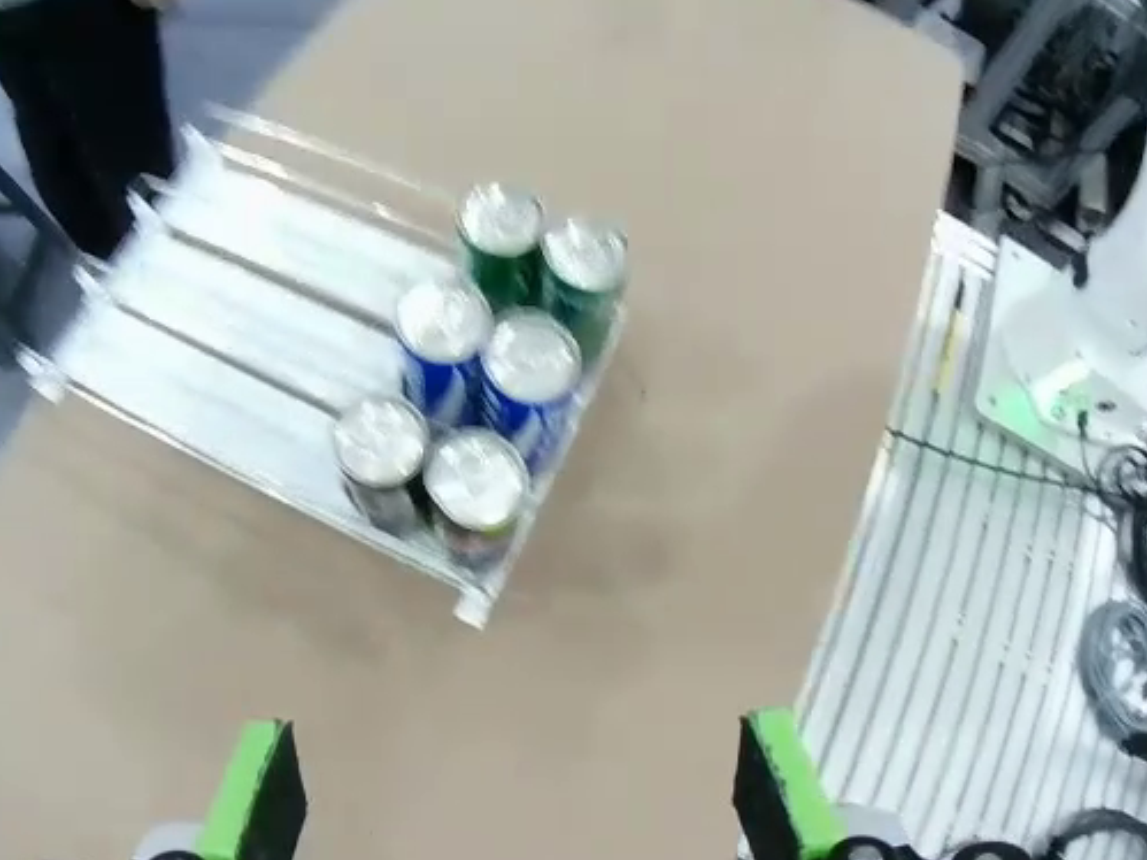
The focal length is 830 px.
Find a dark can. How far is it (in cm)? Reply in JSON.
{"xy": [382, 438], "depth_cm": 43.7}
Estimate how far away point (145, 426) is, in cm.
55.6
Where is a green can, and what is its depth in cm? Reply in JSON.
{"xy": [499, 219], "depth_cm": 46.5}
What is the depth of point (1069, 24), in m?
1.653
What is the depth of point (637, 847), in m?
0.494
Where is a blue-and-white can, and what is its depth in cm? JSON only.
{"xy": [529, 362], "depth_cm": 43.6}
